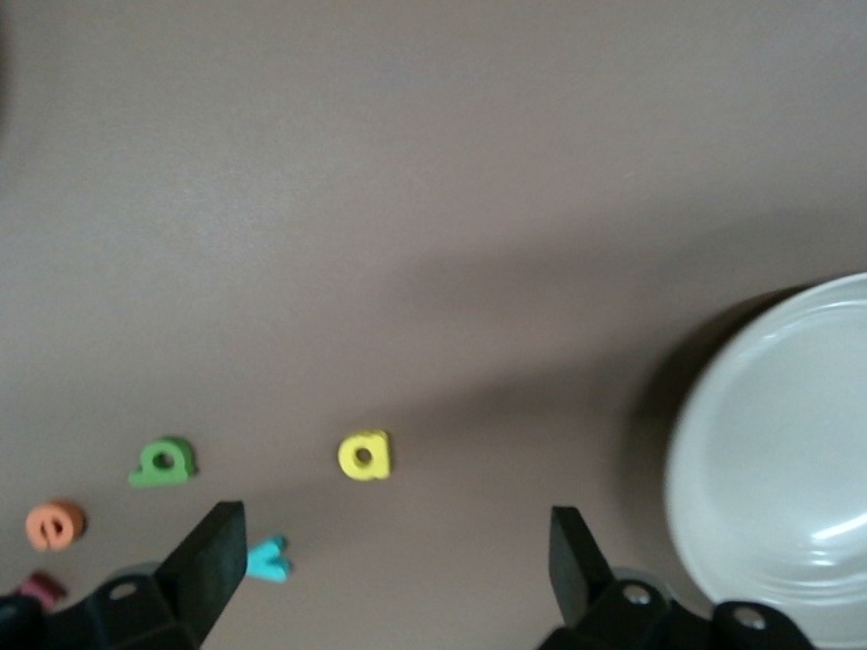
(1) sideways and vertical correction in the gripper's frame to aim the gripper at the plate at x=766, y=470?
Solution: 18.7 cm to the right, then 3.0 cm down.
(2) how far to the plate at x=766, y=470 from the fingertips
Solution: 21.8 cm.
